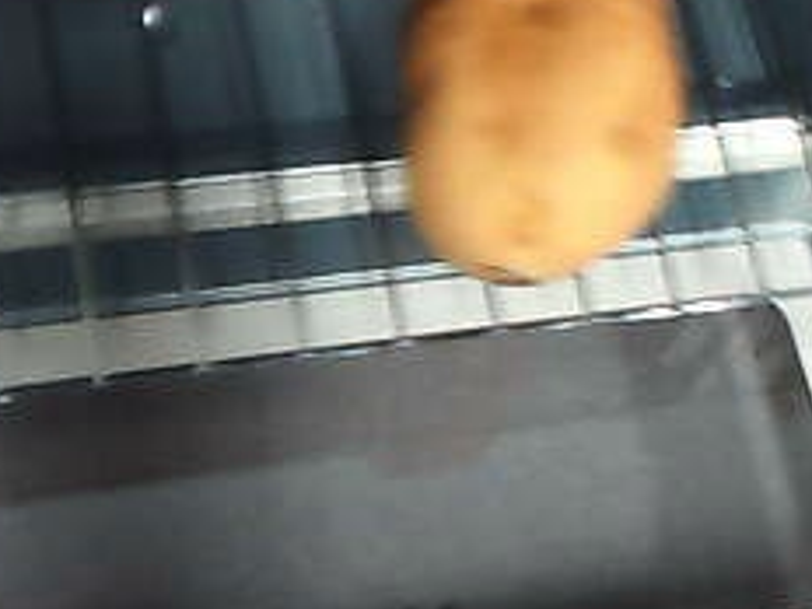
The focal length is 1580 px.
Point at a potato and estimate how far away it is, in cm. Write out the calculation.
Position in the image: (540, 57)
Endpoints: (407, 92), (684, 92)
Size in the image = 684 - 407 = 277 px
True size ≈ 5.9 cm
Depth = focal length * true size / size in the image = 1580 * 5.9 / 277 = 33.7 cm
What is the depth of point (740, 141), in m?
0.437
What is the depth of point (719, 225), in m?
0.440
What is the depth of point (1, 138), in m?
0.404
